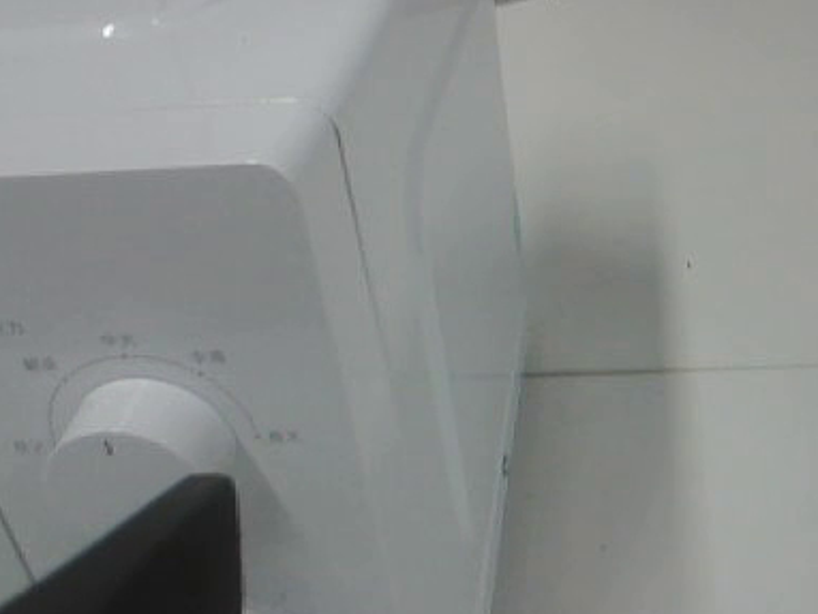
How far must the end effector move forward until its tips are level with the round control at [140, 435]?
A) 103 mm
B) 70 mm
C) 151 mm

A

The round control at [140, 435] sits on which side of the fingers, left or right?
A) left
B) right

A

